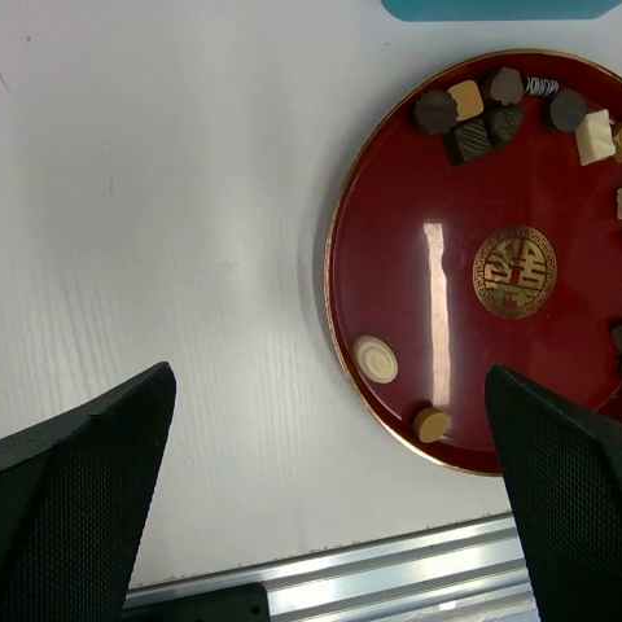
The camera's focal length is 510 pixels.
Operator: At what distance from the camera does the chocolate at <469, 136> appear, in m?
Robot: 0.343
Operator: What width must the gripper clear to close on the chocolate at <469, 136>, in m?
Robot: 0.026
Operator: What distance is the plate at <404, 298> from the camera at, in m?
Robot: 0.363
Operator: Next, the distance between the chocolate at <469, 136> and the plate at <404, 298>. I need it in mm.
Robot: 118
